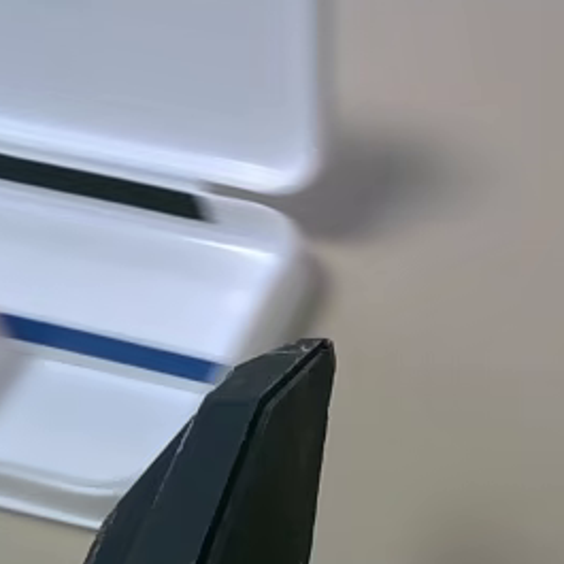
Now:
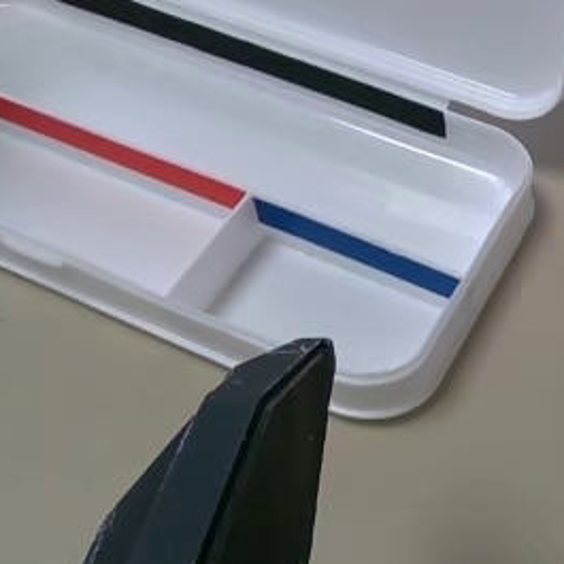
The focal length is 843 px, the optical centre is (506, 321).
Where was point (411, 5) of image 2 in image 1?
[153, 92]
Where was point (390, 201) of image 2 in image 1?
[154, 295]
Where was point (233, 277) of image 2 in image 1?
out of view
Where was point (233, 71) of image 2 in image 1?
out of view
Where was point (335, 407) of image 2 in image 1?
hidden
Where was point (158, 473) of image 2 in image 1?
on the gripper
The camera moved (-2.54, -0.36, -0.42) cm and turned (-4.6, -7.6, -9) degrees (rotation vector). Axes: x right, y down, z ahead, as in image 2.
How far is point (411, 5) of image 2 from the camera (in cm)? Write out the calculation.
Match in image 1: (153, 92)
Lens distortion: small
With the camera's turn undone = (153, 92) rotated by (4.6, 7.6, 9) degrees = (314, -14)
Disparity in x = 314 - 411 = -97 px
Pixels from centre = 314 - 506 = -192 px
Depth = (focal length * move right - pixels from centre * move ahead) / disparity = (843 * (-2.54) - (-192) * (-0.42)) / (-97) = (-2141.22 - 80.64) / (-97) = -2221.86 / (-97) = 22.9 cm
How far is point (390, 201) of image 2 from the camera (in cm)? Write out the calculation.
Match in image 1: (154, 295)
Lens distortion: small
With the camera's turn undone = (154, 295) rotated by (4.6, 7.6, 9) degrees = (290, 185)
Disparity in x = 290 - 390 = -100 px
Pixels from centre = 290 - 506 = -216 px
Depth = (focal length * move right - pixels from centre * move ahead) / disparity = (843 * (-2.54) - (-216) * (-0.42)) / (-100) = (-2141.22 - 90.72) / (-100) = -2231.94 / (-100) = 22.3 cm
